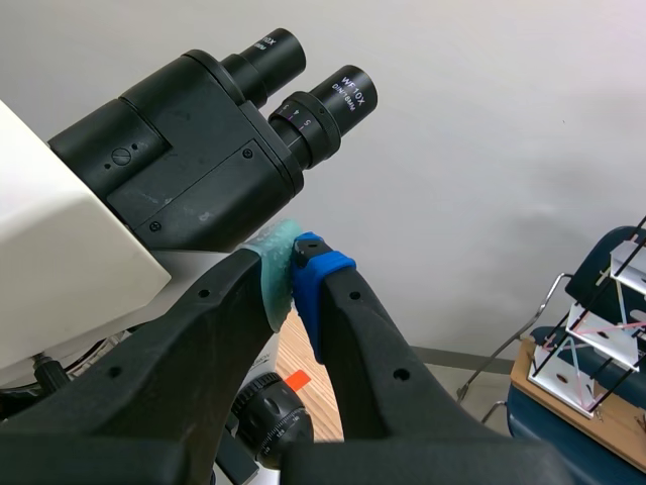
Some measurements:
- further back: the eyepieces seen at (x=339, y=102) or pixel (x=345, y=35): pixel (x=345, y=35)
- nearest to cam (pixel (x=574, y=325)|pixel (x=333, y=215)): pixel (x=574, y=325)
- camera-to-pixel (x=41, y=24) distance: 85.3 cm
